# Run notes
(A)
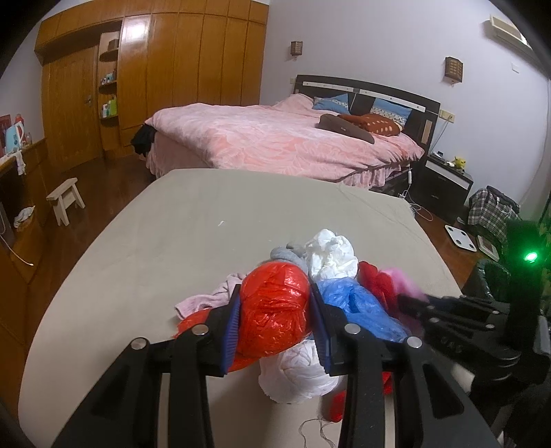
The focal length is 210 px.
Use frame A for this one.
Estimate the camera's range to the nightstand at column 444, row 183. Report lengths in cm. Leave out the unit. 133.3
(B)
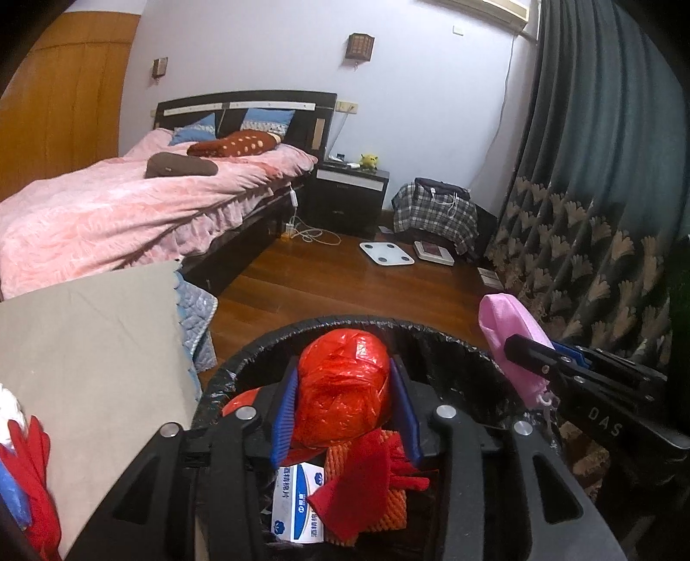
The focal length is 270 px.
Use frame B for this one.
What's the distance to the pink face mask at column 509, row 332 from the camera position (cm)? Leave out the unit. 15.0
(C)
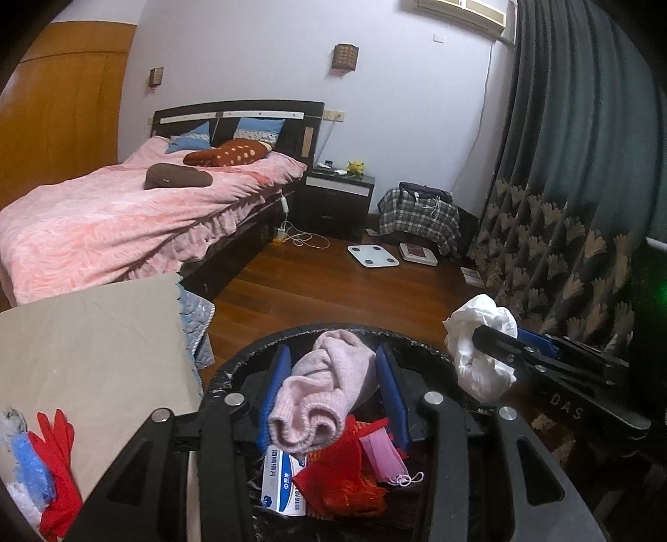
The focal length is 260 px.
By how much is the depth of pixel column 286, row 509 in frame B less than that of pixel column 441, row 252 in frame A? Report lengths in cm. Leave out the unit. 88.8
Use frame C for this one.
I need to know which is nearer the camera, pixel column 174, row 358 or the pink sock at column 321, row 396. pink sock at column 321, row 396
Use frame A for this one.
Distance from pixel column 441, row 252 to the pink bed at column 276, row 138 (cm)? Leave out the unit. 127.3
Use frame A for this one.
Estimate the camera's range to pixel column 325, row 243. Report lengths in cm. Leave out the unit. 22.2
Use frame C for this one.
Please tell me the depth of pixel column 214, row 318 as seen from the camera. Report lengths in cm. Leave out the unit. 99.7
